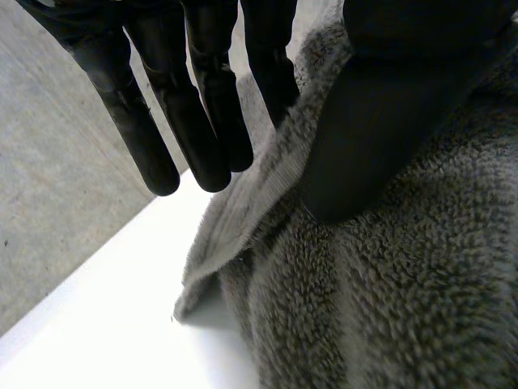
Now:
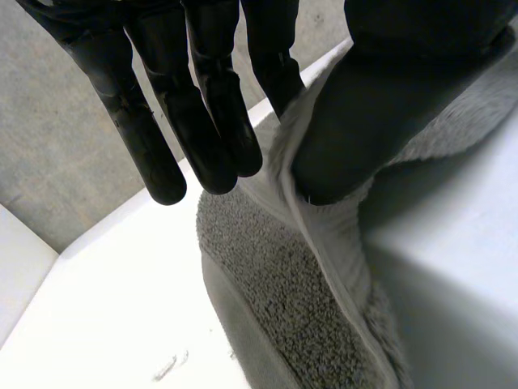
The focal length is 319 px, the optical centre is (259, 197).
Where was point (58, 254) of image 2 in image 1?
out of view
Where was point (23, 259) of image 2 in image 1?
out of view
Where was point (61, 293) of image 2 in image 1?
out of view
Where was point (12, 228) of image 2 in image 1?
out of view
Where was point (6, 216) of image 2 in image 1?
out of view
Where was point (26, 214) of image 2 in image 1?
out of view
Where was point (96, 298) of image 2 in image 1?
out of view
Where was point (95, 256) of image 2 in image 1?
out of view
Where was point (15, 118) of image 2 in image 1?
out of view
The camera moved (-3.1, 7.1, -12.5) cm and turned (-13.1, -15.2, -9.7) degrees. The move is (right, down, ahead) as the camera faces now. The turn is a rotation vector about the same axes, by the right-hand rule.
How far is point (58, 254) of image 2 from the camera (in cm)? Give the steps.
Same point in image 1: out of view, so can't triangulate
Depth by eye ≈ 68.2 cm
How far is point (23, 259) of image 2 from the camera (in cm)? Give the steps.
Same point in image 1: out of view, so can't triangulate
Depth by eye ≈ 55.9 cm
